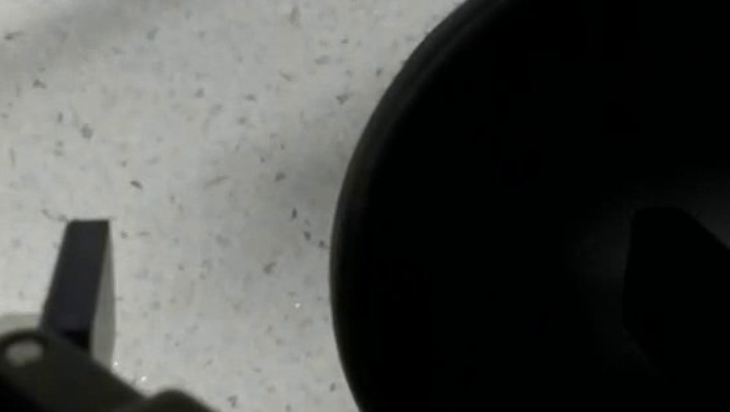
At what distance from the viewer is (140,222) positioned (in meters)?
0.224

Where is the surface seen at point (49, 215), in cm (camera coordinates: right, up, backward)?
(-7.5, -0.3, -21.9)

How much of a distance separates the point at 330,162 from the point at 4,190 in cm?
7.7

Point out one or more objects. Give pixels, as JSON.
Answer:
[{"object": "bowl", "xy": [666, 62]}]

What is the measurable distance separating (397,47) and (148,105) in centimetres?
5.8

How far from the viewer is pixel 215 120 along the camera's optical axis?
219mm

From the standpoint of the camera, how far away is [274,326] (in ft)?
0.781

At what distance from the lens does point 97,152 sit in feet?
0.710

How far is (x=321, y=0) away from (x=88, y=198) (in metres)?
0.071

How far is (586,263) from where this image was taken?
0.223m

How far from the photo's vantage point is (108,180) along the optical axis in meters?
0.219

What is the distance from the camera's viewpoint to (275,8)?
0.700 feet

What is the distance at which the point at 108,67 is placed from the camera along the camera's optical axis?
0.211m

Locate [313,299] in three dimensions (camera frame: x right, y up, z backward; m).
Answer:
(-0.013, -0.023, -0.238)

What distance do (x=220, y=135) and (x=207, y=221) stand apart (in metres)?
0.021
